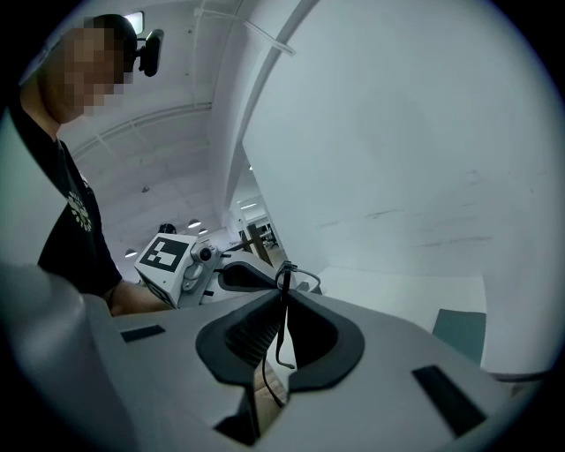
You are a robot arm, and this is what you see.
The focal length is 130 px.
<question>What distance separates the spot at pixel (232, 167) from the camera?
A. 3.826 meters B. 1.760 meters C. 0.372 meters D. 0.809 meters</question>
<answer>B. 1.760 meters</answer>
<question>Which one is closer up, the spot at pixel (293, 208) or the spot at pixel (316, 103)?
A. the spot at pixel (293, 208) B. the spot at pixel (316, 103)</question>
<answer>B. the spot at pixel (316, 103)</answer>
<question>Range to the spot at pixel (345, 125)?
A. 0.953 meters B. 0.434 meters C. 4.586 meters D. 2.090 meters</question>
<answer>B. 0.434 meters</answer>
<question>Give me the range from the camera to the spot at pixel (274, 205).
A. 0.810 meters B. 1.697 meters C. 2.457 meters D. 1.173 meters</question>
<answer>D. 1.173 meters</answer>
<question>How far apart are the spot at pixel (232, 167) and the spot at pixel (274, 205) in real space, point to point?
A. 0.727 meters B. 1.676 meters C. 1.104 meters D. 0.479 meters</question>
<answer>C. 1.104 meters</answer>
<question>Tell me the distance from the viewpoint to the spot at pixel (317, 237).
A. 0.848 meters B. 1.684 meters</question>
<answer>A. 0.848 meters</answer>
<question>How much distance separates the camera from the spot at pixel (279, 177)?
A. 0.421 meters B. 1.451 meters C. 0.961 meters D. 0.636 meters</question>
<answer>C. 0.961 meters</answer>
